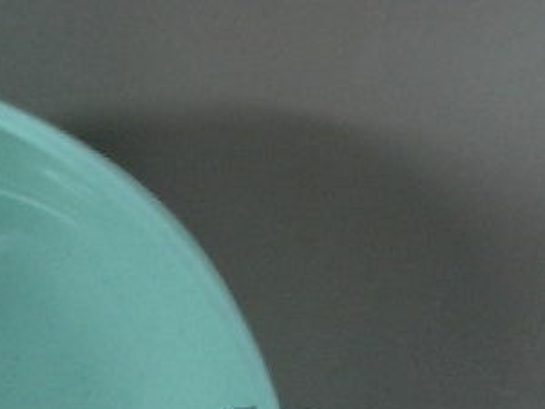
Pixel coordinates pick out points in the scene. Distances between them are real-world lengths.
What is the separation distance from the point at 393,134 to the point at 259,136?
30 mm

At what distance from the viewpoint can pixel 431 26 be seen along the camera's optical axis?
18.4 centimetres

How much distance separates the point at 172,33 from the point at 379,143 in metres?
0.052

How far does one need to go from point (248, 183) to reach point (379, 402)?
0.060 m

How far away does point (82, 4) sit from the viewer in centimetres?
18.3

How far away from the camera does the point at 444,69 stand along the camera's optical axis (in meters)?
0.186

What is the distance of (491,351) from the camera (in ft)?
0.659

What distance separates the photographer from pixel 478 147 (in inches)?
7.46

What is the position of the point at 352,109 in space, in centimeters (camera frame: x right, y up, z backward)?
(1.8, 2.1, -18.8)

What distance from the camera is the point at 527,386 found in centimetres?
20.3

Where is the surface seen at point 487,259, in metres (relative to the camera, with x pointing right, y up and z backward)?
(0.048, -0.012, -0.195)

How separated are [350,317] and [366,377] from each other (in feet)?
0.050

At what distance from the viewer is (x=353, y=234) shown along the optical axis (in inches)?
7.63

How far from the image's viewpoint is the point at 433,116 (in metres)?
0.188

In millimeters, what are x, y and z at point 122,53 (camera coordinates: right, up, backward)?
(-33, 34, -185)

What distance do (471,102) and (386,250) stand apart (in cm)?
3.8

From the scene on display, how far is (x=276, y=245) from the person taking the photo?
0.638ft
